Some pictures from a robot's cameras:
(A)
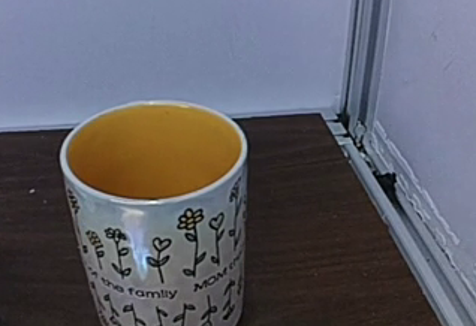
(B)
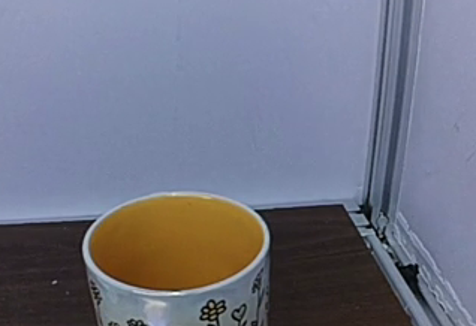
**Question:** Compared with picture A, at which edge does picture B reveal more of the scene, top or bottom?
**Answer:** Top.

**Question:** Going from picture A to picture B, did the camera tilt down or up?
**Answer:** Up.

